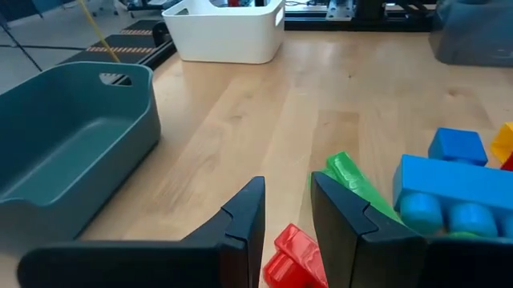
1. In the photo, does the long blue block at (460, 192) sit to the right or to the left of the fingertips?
right
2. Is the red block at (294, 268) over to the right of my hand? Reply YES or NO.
YES
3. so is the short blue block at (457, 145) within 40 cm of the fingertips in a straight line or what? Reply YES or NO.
YES
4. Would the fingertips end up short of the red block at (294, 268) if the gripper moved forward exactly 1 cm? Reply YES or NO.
YES
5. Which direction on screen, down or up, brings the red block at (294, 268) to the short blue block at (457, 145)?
up
